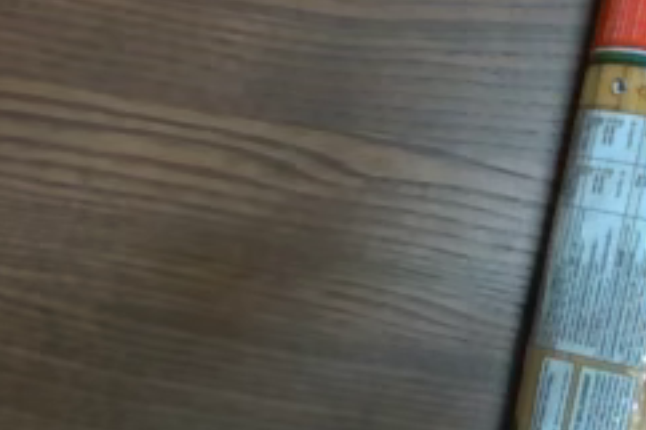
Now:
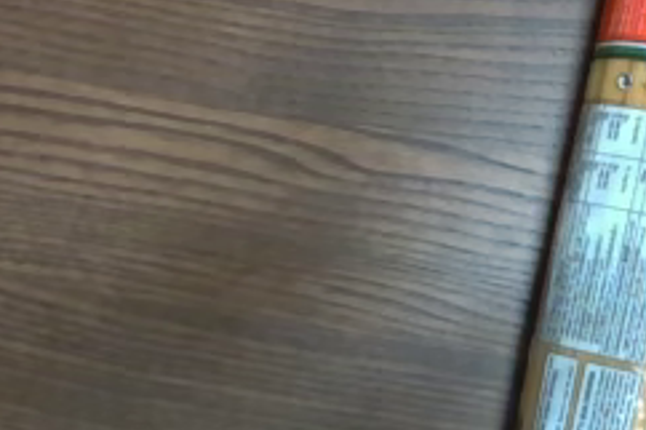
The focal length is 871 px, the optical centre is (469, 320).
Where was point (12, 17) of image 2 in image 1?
[10, 23]
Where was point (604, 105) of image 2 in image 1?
[599, 110]
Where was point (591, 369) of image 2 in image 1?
[586, 373]
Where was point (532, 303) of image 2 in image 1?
[528, 307]
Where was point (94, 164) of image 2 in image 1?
[92, 169]
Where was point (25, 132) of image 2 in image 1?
[23, 138]
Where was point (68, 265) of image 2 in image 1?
[65, 270]
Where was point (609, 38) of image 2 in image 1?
[604, 44]
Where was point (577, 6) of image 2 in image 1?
[573, 12]
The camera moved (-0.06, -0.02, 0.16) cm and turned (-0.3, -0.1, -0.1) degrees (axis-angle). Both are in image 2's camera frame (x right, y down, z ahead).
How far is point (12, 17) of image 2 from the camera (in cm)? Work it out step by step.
Match in image 1: (10, 23)
Lens distortion: small
Without the rotation = (10, 23) rotated by (0.3, 0.1, 0.1) degrees = (12, 17)
Shift in x = 12 - 12 = 0 px, too small to triangulate
Depth by eye ≈ 30.0 cm
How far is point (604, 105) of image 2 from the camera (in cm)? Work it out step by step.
Match in image 1: (599, 110)
Lens distortion: small
Without the rotation = (599, 110) rotated by (0.3, 0.1, 0.1) degrees = (601, 105)
Shift in x = 601 - 604 = -3 px, too small to triangulate
Depth by eye ≈ 28.6 cm
